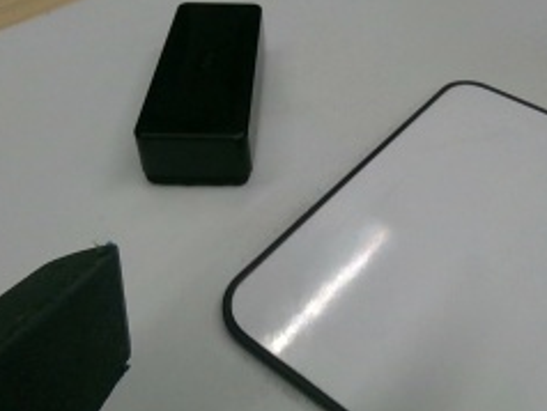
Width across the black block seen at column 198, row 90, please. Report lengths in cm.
Around 4.9 centimeters, I'd say.
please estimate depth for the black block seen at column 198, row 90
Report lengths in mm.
The camera is 235 millimeters from the black block seen at column 198, row 90.
